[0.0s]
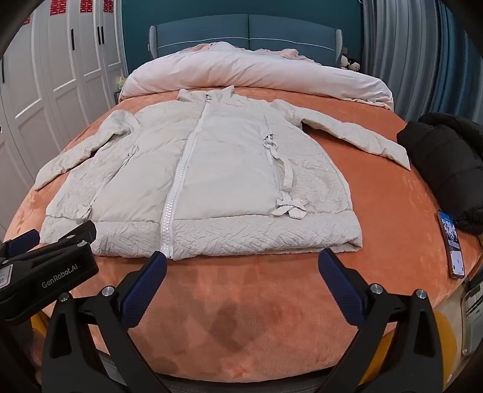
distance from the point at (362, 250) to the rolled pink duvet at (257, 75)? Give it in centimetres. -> 86.5
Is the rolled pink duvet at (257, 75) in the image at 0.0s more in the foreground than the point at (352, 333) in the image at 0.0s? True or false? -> false
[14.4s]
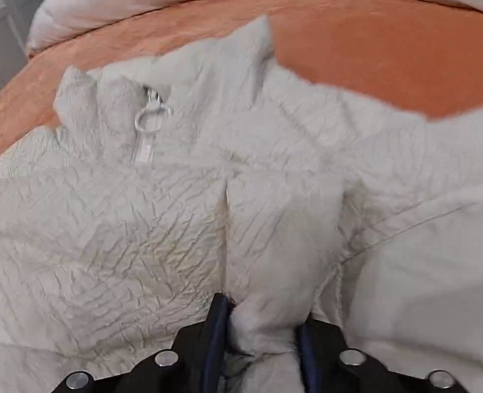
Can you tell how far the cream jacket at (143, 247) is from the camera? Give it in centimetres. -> 12.6
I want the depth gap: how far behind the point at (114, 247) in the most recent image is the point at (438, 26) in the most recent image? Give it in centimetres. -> 22.2
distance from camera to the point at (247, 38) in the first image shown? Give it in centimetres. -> 123.1
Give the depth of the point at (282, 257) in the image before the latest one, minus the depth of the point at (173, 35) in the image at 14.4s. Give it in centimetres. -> -22.2
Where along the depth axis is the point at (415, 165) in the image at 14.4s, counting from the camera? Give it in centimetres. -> 13.3
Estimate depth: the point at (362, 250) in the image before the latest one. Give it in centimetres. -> 21.0
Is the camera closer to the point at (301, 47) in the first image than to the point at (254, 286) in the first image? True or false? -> false
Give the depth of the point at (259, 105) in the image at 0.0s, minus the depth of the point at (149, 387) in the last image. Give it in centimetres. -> 48.9
